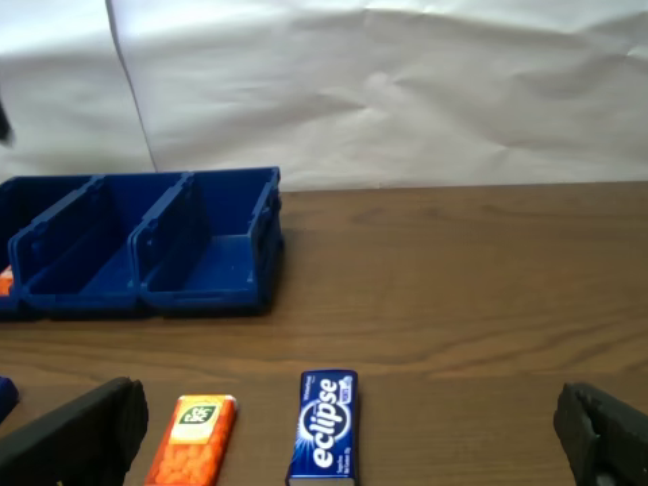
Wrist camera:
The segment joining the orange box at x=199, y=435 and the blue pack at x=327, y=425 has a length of 7.5 centimetres.
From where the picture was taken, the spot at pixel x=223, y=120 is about 54.9 centimetres away.
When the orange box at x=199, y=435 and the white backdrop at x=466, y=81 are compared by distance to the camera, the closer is the orange box.
